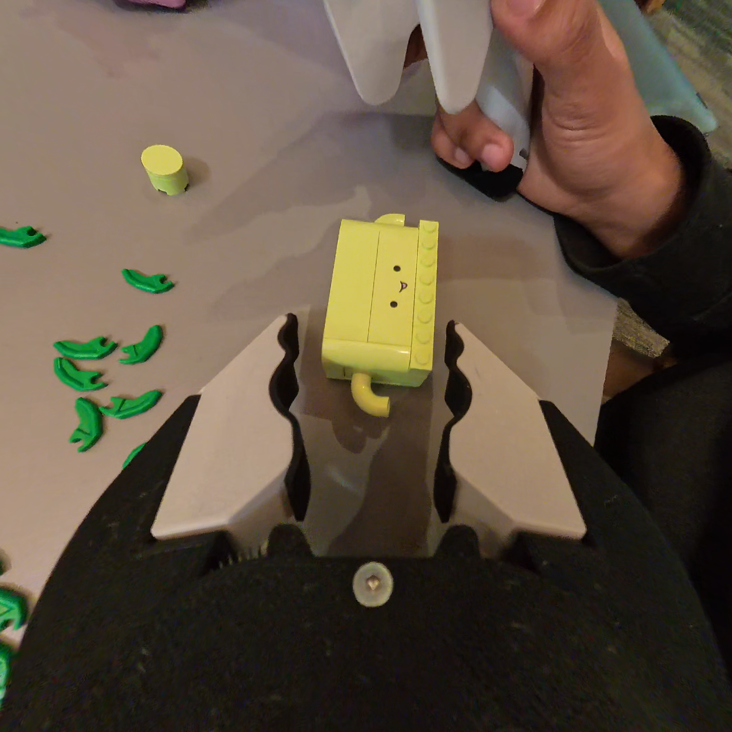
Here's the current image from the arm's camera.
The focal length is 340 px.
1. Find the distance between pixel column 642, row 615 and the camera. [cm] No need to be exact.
5 cm
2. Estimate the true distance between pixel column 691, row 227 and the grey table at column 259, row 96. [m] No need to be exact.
0.24 m
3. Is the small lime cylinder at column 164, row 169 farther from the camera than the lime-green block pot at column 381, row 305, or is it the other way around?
The small lime cylinder
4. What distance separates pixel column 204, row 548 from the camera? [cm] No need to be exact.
6 cm
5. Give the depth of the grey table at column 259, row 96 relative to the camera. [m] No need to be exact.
0.18 m
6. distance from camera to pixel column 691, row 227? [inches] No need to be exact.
6 in
